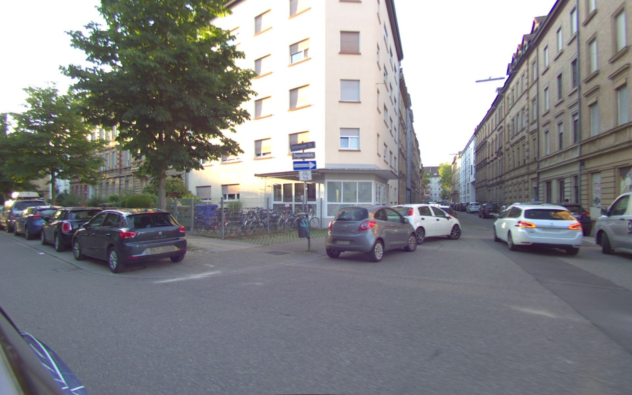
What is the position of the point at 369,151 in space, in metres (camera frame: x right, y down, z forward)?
(3.38, -2.57, 19.16)

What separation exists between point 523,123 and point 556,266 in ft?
101

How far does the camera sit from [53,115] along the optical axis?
1833 cm

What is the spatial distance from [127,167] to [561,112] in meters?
41.4

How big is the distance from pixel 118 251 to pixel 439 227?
1097 cm

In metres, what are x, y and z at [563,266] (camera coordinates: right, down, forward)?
(6.05, 1.62, 7.87)

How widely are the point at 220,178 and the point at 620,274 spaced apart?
76.1ft

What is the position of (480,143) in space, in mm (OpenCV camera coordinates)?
(31395, -9667, 61015)

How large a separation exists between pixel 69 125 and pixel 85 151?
1.60 m

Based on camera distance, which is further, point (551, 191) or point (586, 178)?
point (551, 191)

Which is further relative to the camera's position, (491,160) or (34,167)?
(491,160)

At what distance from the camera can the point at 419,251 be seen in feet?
34.4

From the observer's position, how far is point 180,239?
8.34 meters

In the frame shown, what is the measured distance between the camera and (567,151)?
22389 millimetres

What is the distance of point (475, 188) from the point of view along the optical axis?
6636 centimetres

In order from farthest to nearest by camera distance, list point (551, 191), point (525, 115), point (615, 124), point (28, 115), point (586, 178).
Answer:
point (525, 115)
point (551, 191)
point (586, 178)
point (28, 115)
point (615, 124)

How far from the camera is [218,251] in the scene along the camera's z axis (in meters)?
10.8

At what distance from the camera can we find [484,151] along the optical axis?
55591mm

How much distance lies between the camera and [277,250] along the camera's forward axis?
11.0 m

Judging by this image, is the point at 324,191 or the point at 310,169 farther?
the point at 324,191

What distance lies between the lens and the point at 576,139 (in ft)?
70.7

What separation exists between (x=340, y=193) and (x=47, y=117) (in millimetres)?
16744

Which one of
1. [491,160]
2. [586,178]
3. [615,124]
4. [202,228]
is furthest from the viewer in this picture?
[491,160]
